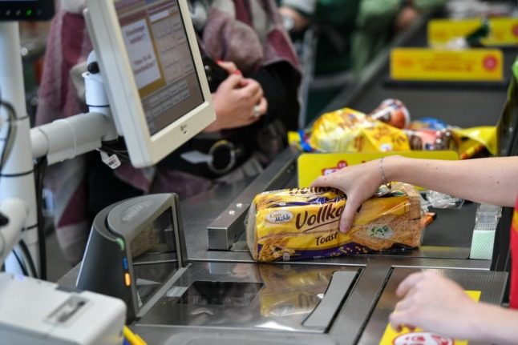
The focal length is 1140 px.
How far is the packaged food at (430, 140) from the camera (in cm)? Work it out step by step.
Endpoints: (408, 141), (456, 141)
Physical span ≈ 8.3 cm
Span in pixels = 456 − 408 = 48 px
Depth = focal length × physical span ÷ span in pixels = 1140 × 8.3 ÷ 48 = 197.1 cm
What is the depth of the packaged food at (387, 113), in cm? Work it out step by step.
Endpoints: (372, 111), (409, 125)
Physical span ≈ 7.2 cm
Span in pixels = √((409 − 372)² + (125 − 111)²) = 40 px
Depth = focal length × physical span ÷ span in pixels = 1140 × 7.2 ÷ 40 = 205.2 cm
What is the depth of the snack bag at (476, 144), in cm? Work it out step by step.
Endpoints: (450, 130), (497, 130)
Physical span ≈ 8.1 cm
Span in pixels = 497 − 450 = 47 px
Depth = focal length × physical span ÷ span in pixels = 1140 × 8.1 ÷ 47 = 196.5 cm
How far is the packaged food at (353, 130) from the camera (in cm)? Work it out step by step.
Endpoints: (307, 139), (408, 137)
Physical span ≈ 17.1 cm
Span in pixels = √((408 − 307)² + (139 − 137)²) = 101 px
Depth = focal length × physical span ÷ span in pixels = 1140 × 17.1 ÷ 101 = 193.0 cm
